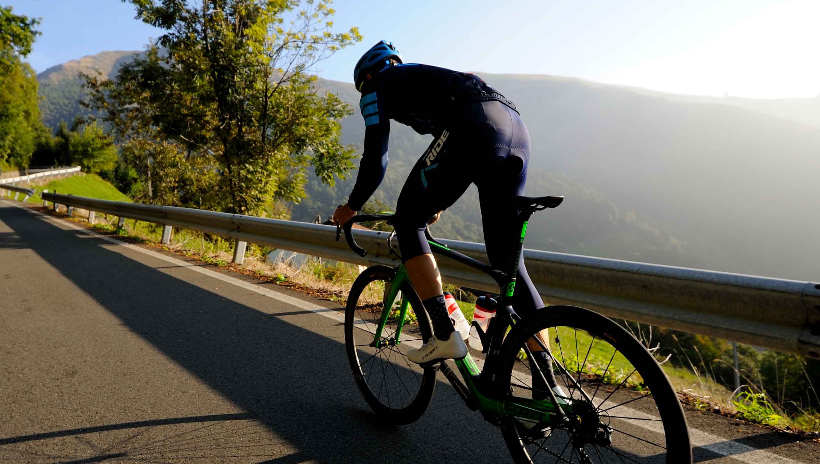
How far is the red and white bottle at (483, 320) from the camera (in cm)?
224.4
